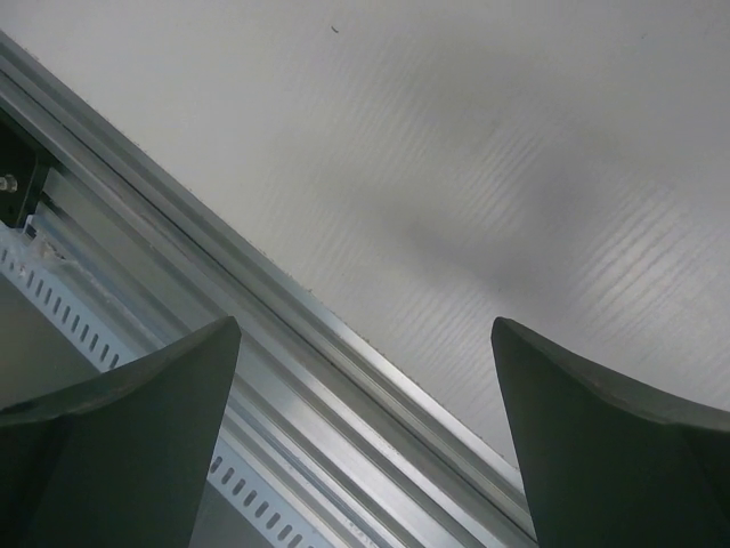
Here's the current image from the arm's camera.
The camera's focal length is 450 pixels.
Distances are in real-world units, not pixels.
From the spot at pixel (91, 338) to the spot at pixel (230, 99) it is 21.1 cm.
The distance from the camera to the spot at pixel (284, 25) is 24.4 cm.
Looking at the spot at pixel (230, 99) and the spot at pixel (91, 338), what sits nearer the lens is the spot at pixel (230, 99).
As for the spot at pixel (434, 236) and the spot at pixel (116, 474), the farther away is the spot at pixel (434, 236).
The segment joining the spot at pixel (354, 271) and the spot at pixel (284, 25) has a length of 14.0 cm.
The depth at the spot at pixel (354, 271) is 25.4 cm.
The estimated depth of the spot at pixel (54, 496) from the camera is 6.3 cm.
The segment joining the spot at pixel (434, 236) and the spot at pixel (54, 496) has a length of 19.7 cm.
